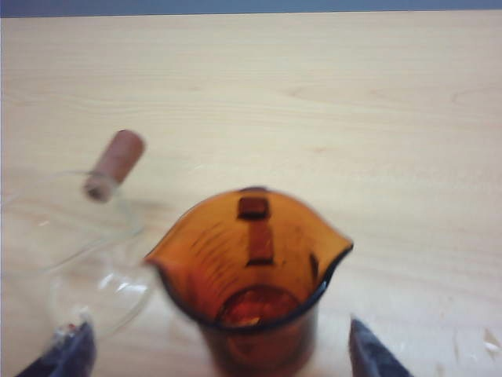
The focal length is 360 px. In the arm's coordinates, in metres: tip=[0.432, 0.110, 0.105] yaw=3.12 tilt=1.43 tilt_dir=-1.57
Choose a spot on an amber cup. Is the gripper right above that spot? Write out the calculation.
Amber cup: pixel (246, 262)
Going straight down, the gripper lands at: (225, 336)
Gap right in the picture ≈ 0.000 m
Gap up in the picture ≈ 0.055 m
Picture right, in the arm's axes = (cos(yaw), sin(yaw)) = (cos(3.12), sin(3.12)) = (-1.000, 0.022)
Picture up, in the arm's axes = (-sin(yaw), cos(yaw)) = (-0.022, -1.000)
Move = gap right × picture right + gap up × picture up = 0.000 × (-1.000, 0.022) + 0.055 × (-0.022, -1.000) = (-0.001, -0.055) m
Goal = tip + move = (0.432, 0.110) + (-0.001, -0.055) = (0.431, 0.055) m
Distance to move = √((-0.001)² + (-0.055)²) = 0.055 m
Lined up (within 0.02 m)? 0.055 ≥ 0.02, so no
